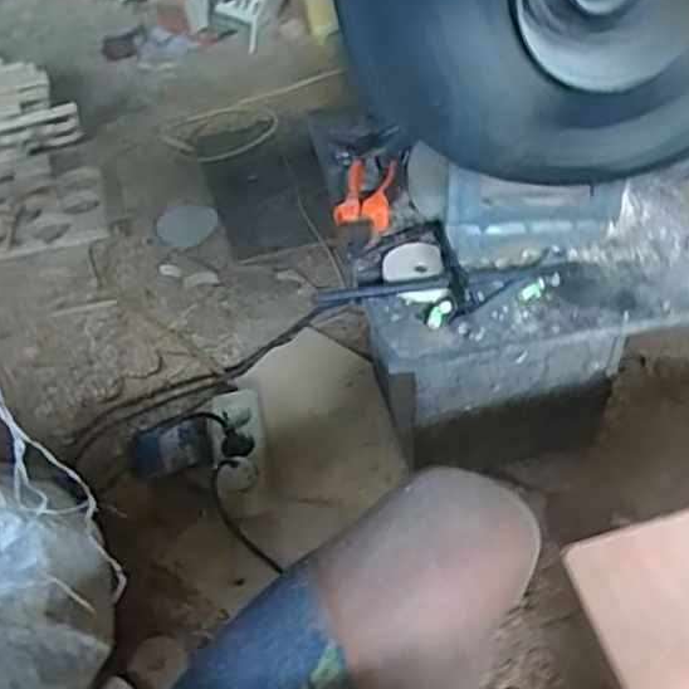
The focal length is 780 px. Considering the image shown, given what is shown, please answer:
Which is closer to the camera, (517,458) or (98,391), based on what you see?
(517,458)

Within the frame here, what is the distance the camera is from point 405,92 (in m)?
0.781

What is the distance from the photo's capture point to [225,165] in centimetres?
146.6

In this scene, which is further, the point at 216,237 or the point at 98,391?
the point at 216,237

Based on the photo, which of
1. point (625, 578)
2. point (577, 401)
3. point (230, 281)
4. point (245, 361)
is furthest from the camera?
point (230, 281)

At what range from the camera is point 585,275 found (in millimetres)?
646

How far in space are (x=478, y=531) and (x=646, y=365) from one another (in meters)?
0.693

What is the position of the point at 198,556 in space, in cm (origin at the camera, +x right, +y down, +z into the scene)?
(-15.9, 23.3, 85.9)

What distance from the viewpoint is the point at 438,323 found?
61.2 cm

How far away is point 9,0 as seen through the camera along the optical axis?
243.6 cm

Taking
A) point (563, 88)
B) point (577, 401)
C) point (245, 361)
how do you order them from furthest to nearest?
point (245, 361), point (577, 401), point (563, 88)

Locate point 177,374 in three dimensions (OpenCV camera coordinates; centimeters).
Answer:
(-22.6, 4.3, 110.1)

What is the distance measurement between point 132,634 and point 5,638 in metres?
0.199

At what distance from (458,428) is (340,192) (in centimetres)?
28.1

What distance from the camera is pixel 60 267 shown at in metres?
1.322

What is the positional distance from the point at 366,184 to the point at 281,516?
381mm

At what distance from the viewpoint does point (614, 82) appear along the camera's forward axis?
457 mm

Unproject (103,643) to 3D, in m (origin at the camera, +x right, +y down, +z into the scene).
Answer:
(-0.203, 0.255, 0.669)

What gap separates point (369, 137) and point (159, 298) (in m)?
0.532

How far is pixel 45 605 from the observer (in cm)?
57.7

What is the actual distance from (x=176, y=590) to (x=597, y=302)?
0.529 metres

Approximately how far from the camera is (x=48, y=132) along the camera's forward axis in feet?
5.048

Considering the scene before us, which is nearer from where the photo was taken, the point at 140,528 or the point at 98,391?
the point at 140,528
